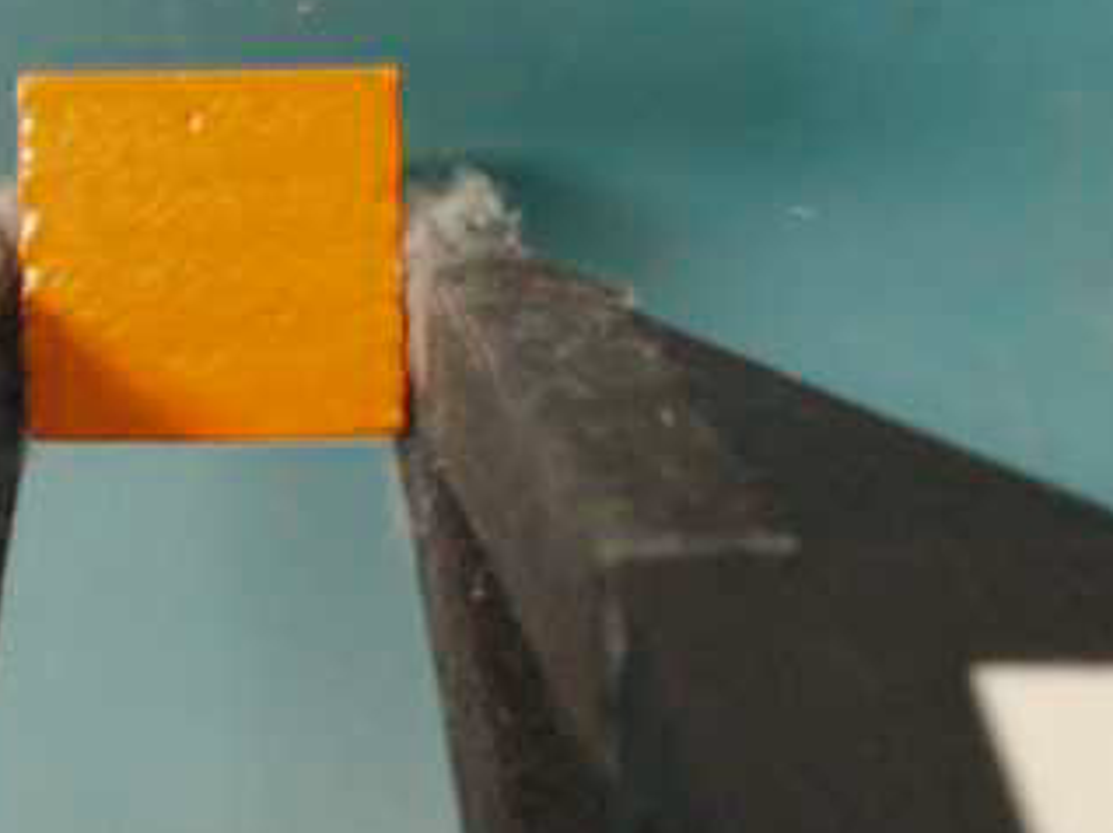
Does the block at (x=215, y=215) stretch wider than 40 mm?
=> no
